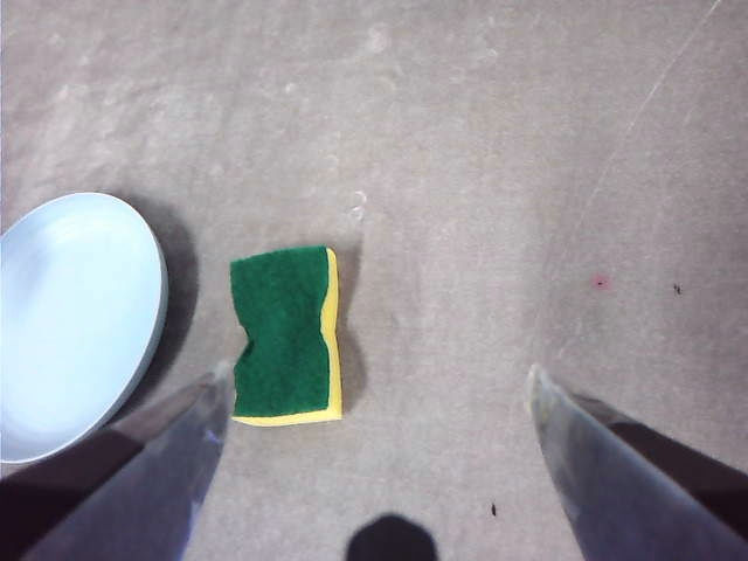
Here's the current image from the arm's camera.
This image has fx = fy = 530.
(1) closest to fingertips? the plate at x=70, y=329 / the sponge
Solution: My pick is the sponge.
